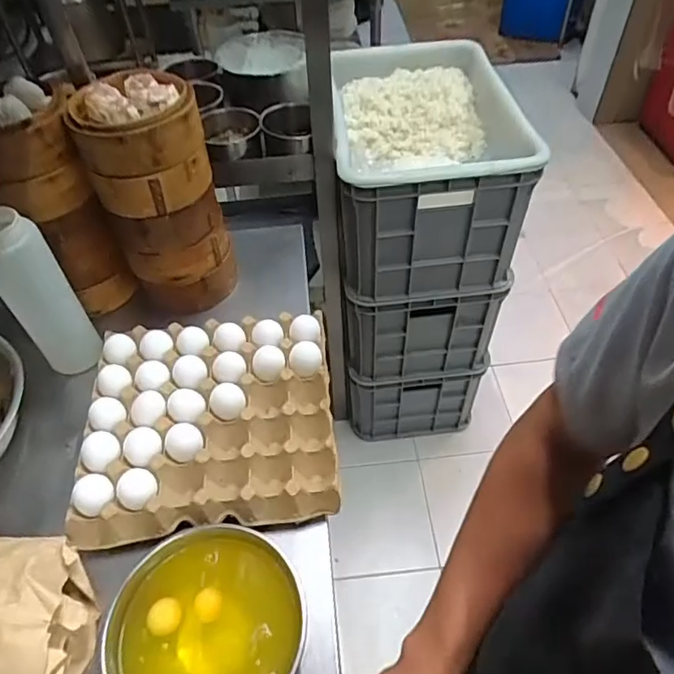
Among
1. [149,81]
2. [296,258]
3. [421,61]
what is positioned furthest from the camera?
[421,61]

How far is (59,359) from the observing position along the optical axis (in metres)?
0.70

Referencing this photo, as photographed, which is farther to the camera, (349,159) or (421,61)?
(421,61)

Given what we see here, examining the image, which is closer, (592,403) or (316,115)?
(592,403)

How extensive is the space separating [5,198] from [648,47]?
91.91 inches

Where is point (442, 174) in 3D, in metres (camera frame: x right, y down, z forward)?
(0.176, -0.273, 0.899)

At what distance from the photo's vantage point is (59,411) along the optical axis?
69.2 centimetres

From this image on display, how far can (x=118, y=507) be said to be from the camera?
1.843 ft

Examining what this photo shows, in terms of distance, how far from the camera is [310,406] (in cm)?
67.7

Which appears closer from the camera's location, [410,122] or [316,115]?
[316,115]

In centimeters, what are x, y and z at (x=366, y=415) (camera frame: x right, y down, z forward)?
(8.1, 21.5, 147.1)

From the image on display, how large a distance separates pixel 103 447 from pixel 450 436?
3.605 ft

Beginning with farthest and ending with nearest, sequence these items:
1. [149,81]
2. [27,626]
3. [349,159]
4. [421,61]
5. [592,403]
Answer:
[421,61]
[349,159]
[149,81]
[27,626]
[592,403]

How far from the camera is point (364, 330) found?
1.18 metres

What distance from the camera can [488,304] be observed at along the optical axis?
115.8cm

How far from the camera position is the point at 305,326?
0.69 meters

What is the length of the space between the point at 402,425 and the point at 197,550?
40.54 inches

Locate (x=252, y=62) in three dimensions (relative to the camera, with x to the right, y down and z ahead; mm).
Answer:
(-188, -613, 1202)

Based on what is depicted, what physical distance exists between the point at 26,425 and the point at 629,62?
2.50 metres

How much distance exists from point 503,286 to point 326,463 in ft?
2.25

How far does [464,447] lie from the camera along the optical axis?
1.50 meters

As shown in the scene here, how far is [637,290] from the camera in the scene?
324 mm

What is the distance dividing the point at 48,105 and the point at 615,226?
6.939 ft
